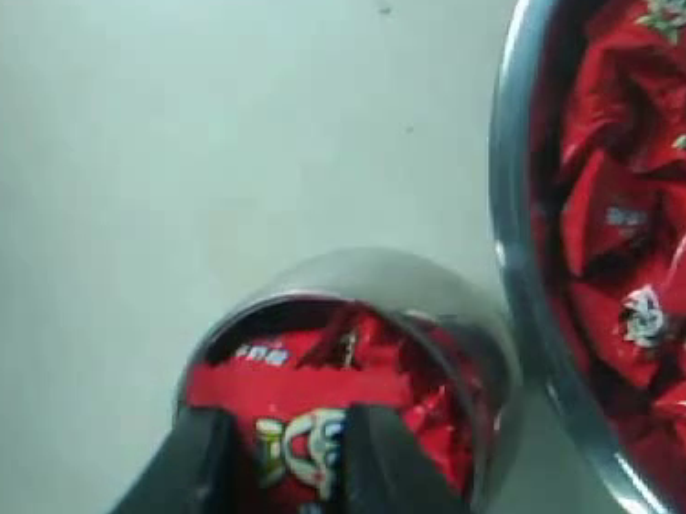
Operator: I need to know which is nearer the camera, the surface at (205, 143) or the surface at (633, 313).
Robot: The surface at (633, 313)
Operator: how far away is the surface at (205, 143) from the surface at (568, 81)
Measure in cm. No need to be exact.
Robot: 11 centimeters
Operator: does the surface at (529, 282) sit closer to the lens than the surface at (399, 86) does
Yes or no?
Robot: Yes
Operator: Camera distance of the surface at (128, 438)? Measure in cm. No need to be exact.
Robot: 29 centimeters
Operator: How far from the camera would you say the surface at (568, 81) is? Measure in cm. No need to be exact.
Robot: 22 centimeters
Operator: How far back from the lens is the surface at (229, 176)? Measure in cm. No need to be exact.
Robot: 27 centimeters
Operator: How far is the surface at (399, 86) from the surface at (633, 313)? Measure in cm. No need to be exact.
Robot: 9 centimeters
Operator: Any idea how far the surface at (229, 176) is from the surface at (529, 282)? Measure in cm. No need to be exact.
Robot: 10 centimeters
